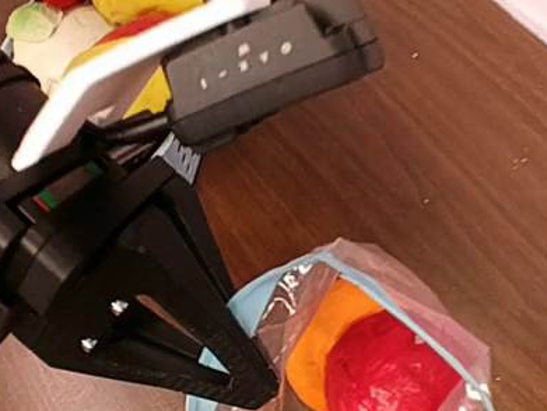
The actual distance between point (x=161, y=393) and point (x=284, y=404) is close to 0.091 m.
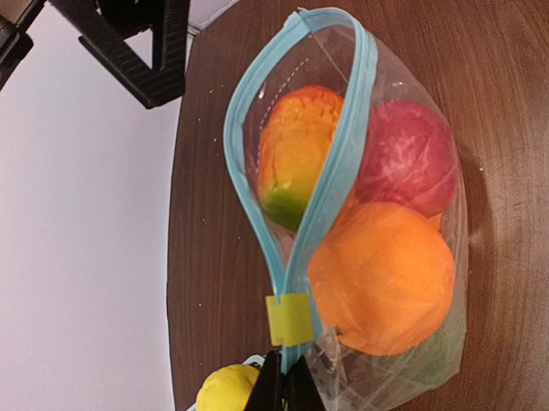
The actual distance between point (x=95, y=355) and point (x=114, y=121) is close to 0.487 m.
